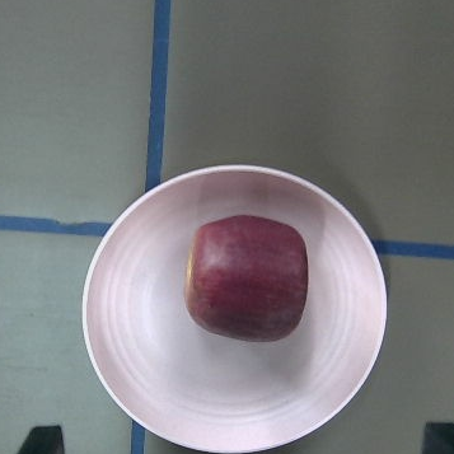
### Measured from the small pink bowl near [211, 393], is the dark-red apple up or down in the camera frame?
Up

### From the camera's perspective, does the hand sit right or left of the dark-red apple?
Left

